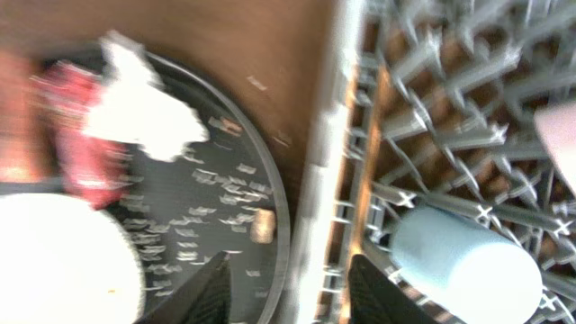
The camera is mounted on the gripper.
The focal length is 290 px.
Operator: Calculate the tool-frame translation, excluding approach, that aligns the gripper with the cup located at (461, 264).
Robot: It's 0.109m right and 0.062m down in the gripper's frame.
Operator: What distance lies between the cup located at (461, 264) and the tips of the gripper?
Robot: My estimate: 0.142m.
